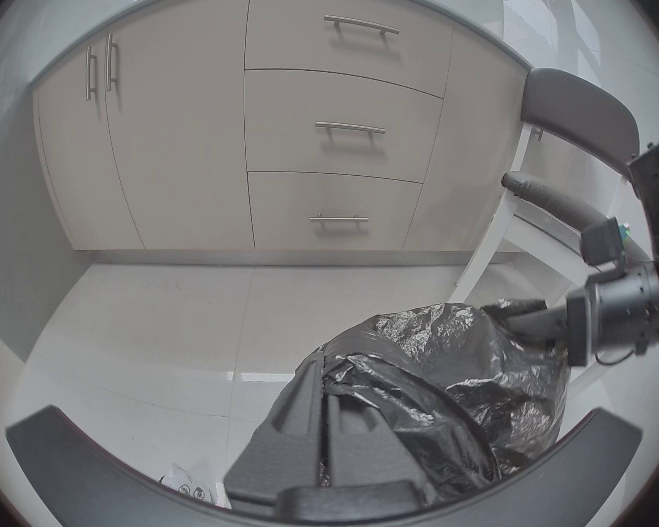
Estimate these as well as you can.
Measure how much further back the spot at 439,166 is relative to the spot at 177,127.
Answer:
15.0 centimeters.
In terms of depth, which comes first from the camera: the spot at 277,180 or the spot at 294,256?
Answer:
The spot at 277,180.
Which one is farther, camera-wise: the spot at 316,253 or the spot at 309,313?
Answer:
The spot at 316,253.
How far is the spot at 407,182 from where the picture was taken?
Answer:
48.1 centimeters.
